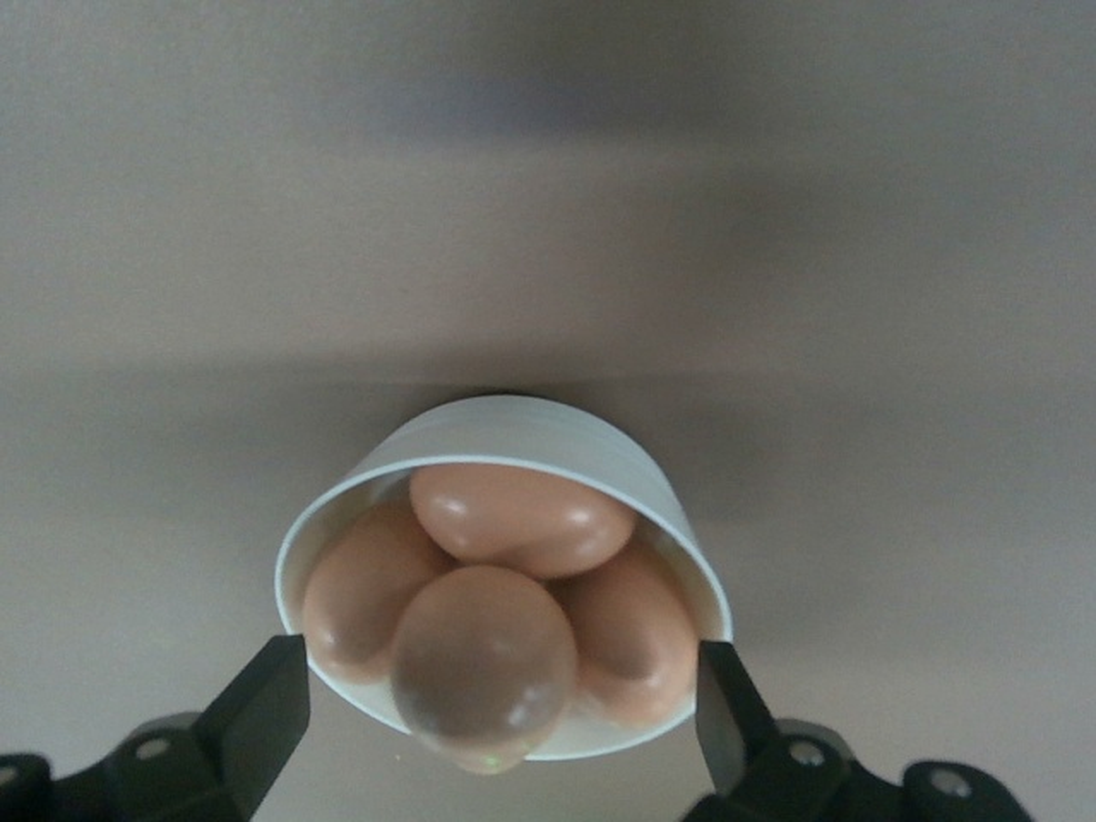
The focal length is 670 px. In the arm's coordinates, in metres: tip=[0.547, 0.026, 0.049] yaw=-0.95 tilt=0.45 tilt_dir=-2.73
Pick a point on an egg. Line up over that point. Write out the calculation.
Egg: at (483, 665)
Going straight down, the gripper lands at: (508, 654)
Offset right in the picture ≈ -0.002 m
Offset up in the picture ≈ 0.018 m
Picture right, in the arm's axes = (cos(yaw), sin(yaw)) = (cos(-0.95), sin(-0.95)) = (0.582, -0.813)
Picture up, in the arm's axes = (-sin(yaw), cos(yaw)) = (0.813, 0.582)
Move = offset right × picture right + offset up × picture up = -0.002 × (0.582, -0.813) + 0.018 × (0.813, 0.582) = (0.013, 0.012) m
New position = tip + move = (0.547, 0.026) + (0.013, 0.012) = (0.560, 0.038) m
Length of the move = √(0.013² + 0.012²) = 0.018 m
Lined up before moving (within 0.02 m)? 0.018 < 0.02, so yes
